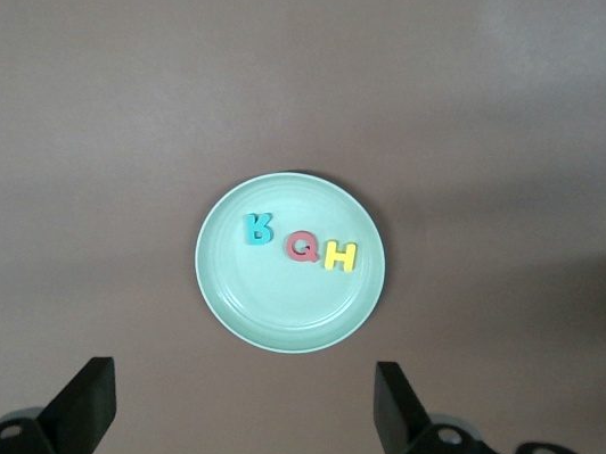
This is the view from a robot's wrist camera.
Is the mint green plate's width under 40 cm?
yes
How far into the scene is the mint green plate, counting from the camera?
approximately 49.6 cm
